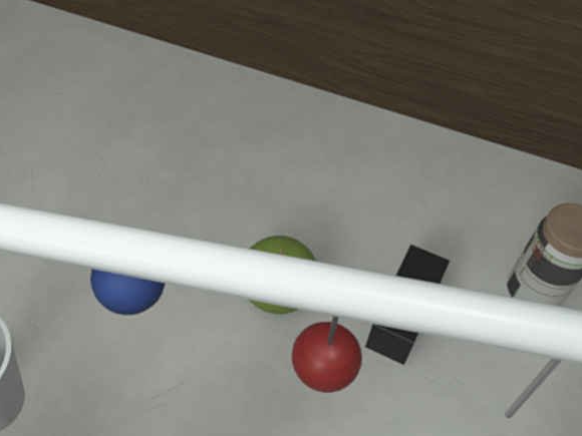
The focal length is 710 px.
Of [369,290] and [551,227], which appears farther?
[551,227]

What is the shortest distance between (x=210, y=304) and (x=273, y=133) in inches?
10.06

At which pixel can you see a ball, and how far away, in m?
(326, 359), 0.385 m

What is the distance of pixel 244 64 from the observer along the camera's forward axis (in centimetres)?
205.4

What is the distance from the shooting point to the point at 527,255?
2.389ft

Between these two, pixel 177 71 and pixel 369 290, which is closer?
pixel 369 290

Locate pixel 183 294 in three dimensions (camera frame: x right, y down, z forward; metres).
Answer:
(-0.117, 0.082, 0.759)

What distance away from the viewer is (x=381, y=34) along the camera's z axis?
2.158m

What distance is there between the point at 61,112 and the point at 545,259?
1.981 ft

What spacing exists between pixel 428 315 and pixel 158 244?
5.14 inches

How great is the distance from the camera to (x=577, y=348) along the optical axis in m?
0.325

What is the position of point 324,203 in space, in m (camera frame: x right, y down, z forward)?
(0.039, -0.017, 0.840)

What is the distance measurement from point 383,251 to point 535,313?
479 mm

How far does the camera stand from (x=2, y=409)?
0.443 m

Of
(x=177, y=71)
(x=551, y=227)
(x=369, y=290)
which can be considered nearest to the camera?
(x=369, y=290)

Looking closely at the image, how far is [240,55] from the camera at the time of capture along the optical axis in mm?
2076

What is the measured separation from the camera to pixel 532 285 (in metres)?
0.736

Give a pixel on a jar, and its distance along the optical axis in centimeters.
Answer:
(558, 255), 68.8 centimeters

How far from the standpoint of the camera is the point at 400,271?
28.75 inches
